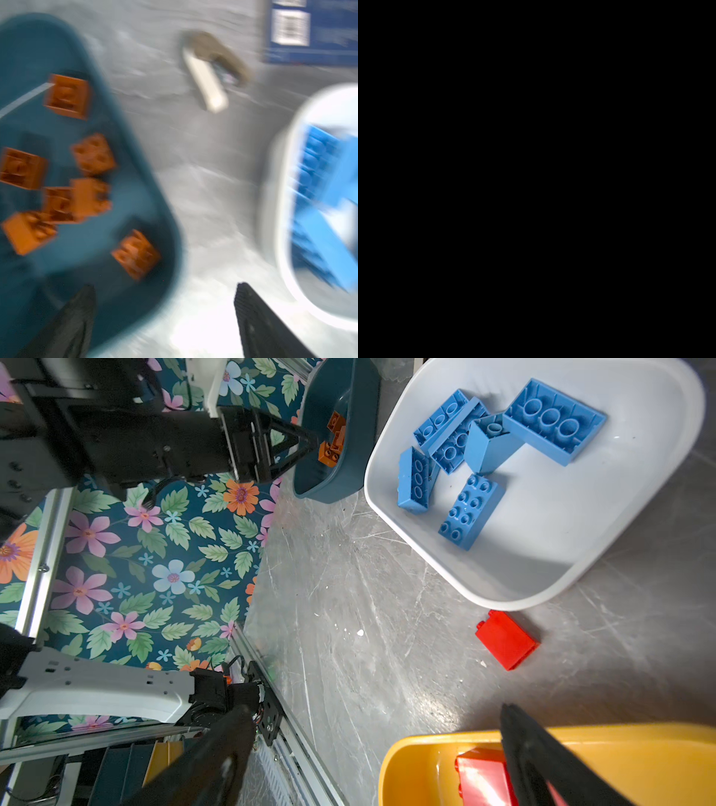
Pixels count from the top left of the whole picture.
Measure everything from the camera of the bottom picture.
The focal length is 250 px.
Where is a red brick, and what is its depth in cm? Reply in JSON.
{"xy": [506, 640], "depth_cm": 20.9}
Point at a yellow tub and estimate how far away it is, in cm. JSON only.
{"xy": [620, 765], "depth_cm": 16.0}
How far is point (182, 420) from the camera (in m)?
0.229
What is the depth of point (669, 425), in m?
0.140
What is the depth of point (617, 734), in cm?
12.1
